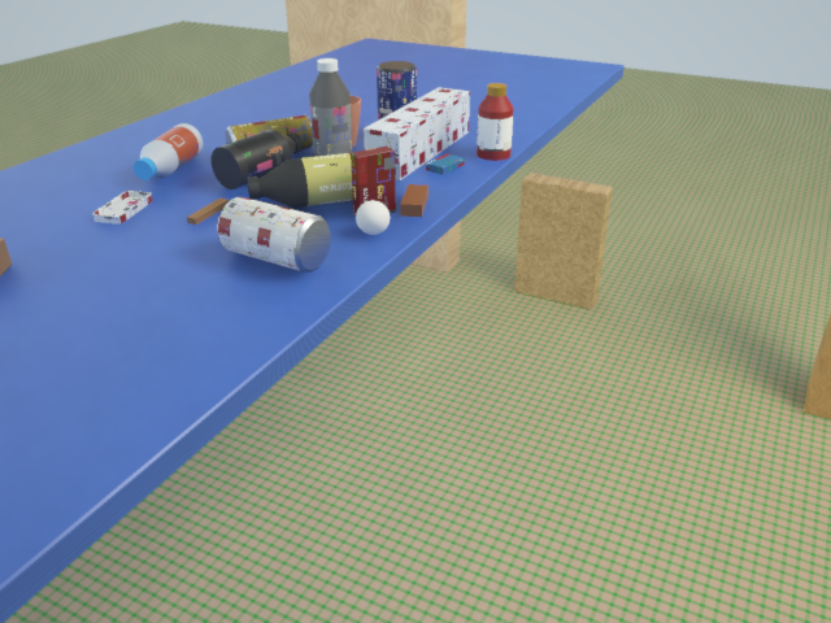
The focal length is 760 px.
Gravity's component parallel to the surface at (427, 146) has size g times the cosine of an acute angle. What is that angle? 0 deg
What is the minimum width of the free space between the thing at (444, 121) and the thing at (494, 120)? 54mm
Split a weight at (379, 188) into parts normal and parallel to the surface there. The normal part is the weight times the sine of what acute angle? 0 deg
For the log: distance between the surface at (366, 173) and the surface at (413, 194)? 87mm
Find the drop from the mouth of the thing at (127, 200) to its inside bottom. 9mm
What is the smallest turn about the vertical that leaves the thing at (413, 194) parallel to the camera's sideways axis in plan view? 82 deg
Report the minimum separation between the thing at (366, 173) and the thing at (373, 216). 22mm
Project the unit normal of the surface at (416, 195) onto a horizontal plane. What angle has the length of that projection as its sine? 1 deg
